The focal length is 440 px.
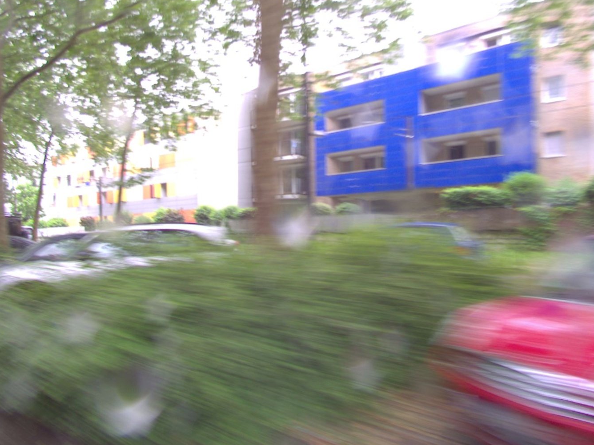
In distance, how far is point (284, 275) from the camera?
15.0ft

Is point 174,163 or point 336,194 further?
point 174,163

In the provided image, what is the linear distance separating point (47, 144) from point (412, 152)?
25.2 metres

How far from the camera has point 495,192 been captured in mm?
21104

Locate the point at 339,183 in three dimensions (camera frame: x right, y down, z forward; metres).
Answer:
(2.72, -2.49, 29.43)

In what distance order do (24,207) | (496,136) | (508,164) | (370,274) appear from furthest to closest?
(24,207) → (496,136) → (508,164) → (370,274)

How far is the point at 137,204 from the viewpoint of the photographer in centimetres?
4586

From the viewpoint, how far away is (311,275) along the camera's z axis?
174 inches

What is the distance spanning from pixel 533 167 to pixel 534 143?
118 cm

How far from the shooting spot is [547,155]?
24069 millimetres

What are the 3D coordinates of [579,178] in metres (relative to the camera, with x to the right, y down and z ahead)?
(13.85, -2.10, 23.10)

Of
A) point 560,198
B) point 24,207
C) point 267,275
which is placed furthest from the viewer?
point 24,207

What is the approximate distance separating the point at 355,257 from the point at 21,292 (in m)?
4.63

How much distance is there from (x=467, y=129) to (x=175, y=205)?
27268 millimetres

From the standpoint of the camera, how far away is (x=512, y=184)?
20.8 metres

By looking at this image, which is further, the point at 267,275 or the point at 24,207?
the point at 24,207

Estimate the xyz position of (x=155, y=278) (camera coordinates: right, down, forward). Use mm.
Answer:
(-1479, 568, 4526)

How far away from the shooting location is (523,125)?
75.9 ft

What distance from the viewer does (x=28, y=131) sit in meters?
32.7

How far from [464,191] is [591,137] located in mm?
6991

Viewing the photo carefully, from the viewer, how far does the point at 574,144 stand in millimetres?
23198

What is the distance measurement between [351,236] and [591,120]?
2196cm

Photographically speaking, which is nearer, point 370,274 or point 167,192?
point 370,274
